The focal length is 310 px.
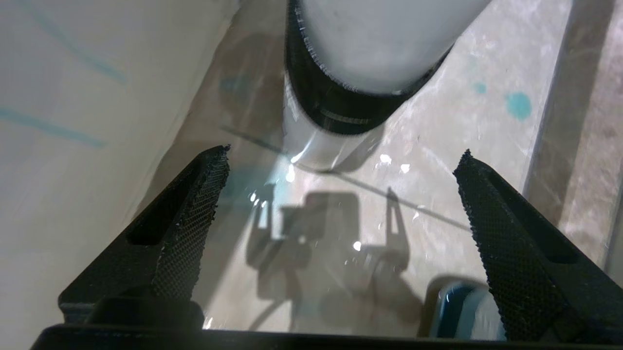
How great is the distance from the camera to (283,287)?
261 millimetres

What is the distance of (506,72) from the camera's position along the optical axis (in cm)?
30.8

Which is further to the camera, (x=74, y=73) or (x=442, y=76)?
(x=442, y=76)

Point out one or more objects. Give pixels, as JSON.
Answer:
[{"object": "black band", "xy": [347, 106]}]

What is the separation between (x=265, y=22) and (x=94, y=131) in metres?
0.18

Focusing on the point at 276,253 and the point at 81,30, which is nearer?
the point at 81,30

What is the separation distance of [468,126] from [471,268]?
13.1 centimetres

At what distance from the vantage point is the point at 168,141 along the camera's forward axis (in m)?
0.26

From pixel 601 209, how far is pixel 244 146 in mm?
298

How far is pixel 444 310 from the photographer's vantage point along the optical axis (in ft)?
0.84

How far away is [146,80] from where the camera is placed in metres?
0.21

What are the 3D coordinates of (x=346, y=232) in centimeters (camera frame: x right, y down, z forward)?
(3.0, 4.9, 27.2)

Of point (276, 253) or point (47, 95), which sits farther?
point (276, 253)

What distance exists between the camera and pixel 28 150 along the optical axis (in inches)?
5.95

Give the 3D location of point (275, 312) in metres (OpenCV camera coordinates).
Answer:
(-0.030, 0.113, 0.257)

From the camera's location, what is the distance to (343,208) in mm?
274

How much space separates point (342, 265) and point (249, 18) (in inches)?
9.33

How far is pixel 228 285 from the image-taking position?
0.844ft
